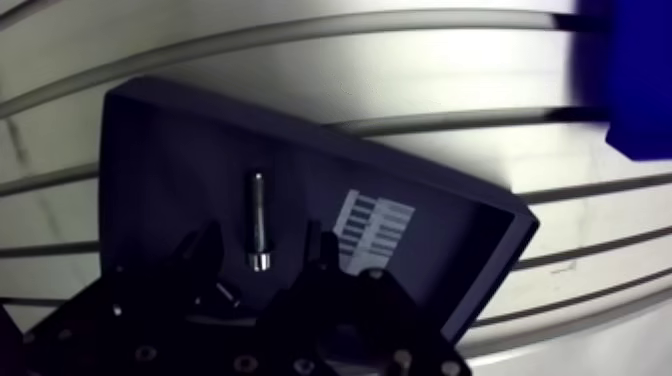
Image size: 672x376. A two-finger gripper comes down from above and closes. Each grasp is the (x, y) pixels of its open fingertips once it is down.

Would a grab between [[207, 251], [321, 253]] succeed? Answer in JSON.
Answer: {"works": true}

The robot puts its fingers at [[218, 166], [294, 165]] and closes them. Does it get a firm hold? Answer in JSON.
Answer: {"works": false, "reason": "slips"}

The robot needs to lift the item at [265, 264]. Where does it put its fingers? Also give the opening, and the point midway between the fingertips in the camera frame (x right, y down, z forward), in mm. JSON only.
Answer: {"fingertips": [[224, 214], [295, 215]], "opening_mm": 36, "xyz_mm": [-36, 8, 189]}

